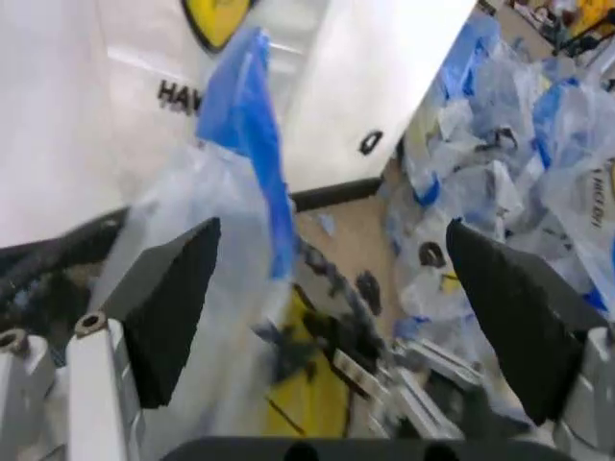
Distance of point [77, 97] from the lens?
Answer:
34.5 centimeters.
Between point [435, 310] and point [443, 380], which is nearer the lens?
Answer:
Point [443, 380] is nearer.
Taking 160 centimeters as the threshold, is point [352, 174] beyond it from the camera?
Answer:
No
